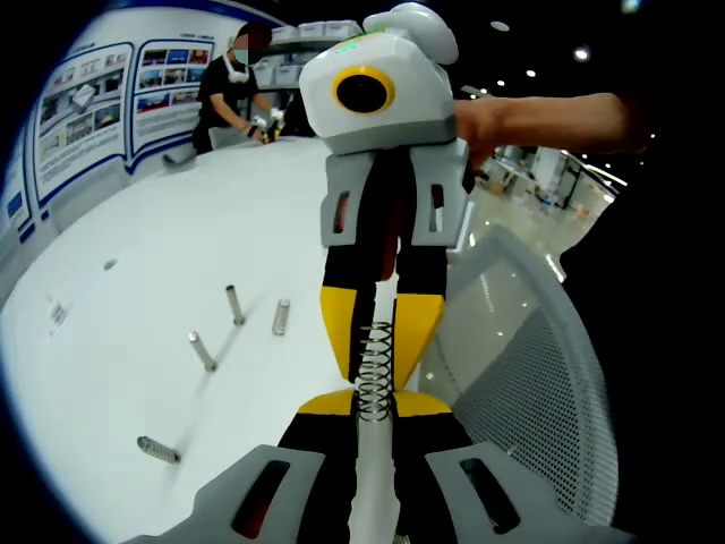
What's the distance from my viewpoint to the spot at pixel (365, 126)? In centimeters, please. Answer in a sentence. The spot at pixel (365, 126) appears at a camera distance of 10.1 centimeters.
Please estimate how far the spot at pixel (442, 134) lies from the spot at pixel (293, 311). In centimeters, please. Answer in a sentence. Taking depth into account, the spot at pixel (442, 134) and the spot at pixel (293, 311) are 27.0 centimeters apart.
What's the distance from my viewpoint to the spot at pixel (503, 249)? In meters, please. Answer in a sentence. The range from the camera to the spot at pixel (503, 249) is 0.285 meters.
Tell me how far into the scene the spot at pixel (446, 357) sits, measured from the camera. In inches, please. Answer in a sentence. The camera sees the spot at pixel (446, 357) at a depth of 11.6 inches.
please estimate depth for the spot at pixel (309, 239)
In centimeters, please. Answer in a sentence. The distance from the camera to the spot at pixel (309, 239) is 44.5 centimeters.
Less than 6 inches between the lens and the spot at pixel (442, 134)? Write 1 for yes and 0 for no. 1
